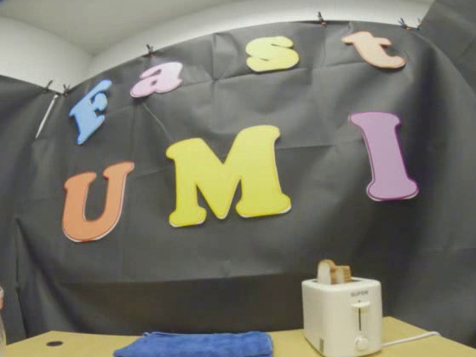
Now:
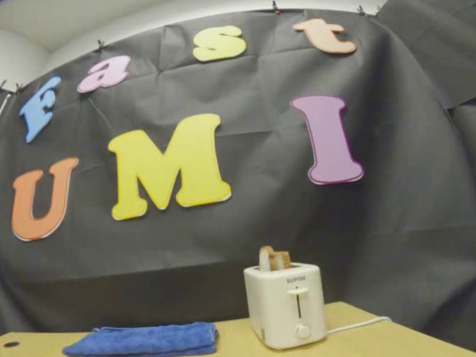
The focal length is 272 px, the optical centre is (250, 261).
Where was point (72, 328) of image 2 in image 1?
[122, 331]
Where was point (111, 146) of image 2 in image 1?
[168, 152]
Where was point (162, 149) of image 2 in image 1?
[221, 159]
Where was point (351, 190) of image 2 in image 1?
[405, 207]
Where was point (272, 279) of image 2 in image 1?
[335, 293]
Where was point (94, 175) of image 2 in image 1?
[150, 181]
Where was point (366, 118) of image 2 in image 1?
[419, 135]
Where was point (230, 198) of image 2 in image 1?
[290, 211]
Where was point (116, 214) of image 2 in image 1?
[173, 221]
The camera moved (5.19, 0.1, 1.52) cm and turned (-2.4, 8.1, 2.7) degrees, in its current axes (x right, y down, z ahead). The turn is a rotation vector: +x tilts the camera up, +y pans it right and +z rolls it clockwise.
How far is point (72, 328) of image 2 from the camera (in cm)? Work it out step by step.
Match in image 1: (122, 331)
Lens distortion: too large to triangulate
Depth by eye ≈ 69.9 cm
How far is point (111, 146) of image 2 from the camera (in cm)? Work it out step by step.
Match in image 1: (168, 152)
Lens distortion: too large to triangulate
Depth by eye ≈ 72.1 cm
